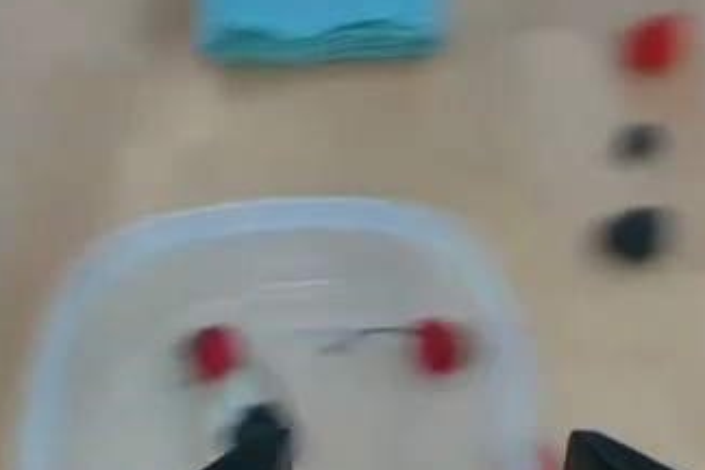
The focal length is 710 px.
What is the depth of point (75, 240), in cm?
30.5
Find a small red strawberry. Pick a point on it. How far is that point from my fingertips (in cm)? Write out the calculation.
Where the fingertips would meet: at (434, 462), depth ≈ 11.0 cm
Small red strawberry: at (216, 344), depth ≈ 26.4 cm
Ahead = object depth − fingertip depth = 26.4 − 11.0 = 15.4 cm
Right of the fingertips ≈ -6.7 cm
Down from the fingertips ≈ -1.7 cm
Total distance = √(ahead² + right² + down²) = √(15.4² + (-6.7)² + (-1.7)²) = 16.9 cm
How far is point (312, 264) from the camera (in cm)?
28.8
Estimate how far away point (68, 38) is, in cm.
34.6
